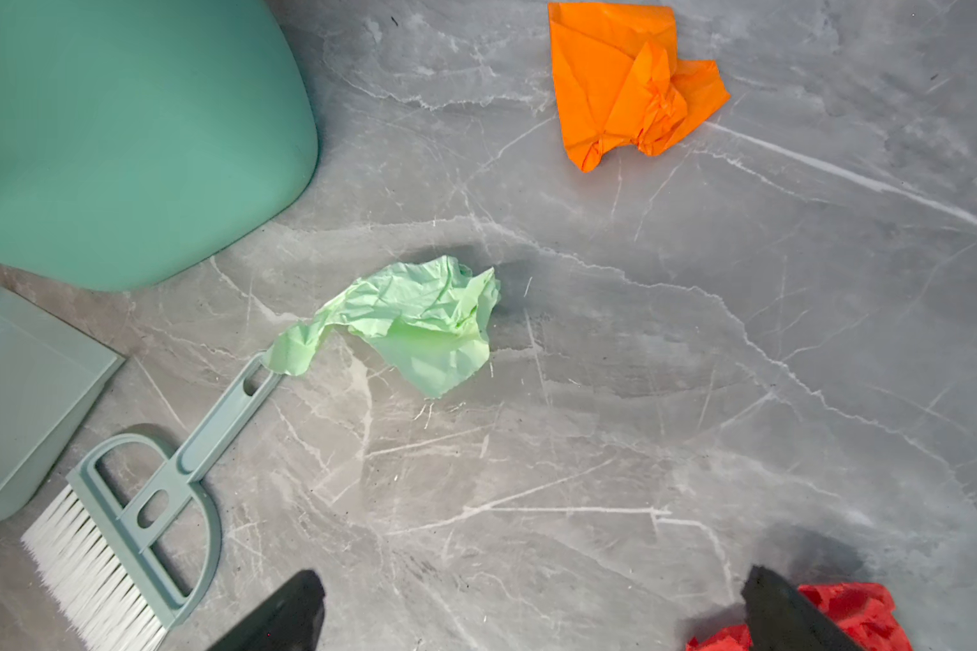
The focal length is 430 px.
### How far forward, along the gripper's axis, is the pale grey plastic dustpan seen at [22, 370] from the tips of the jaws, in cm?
That'd be 18.2 centimetres.

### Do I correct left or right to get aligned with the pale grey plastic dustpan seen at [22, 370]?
Looks like left.

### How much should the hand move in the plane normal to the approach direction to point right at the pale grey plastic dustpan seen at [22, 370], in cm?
Move the gripper 32.6 centimetres to the left and 5.0 centimetres down.

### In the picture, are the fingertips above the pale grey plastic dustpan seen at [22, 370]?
No.

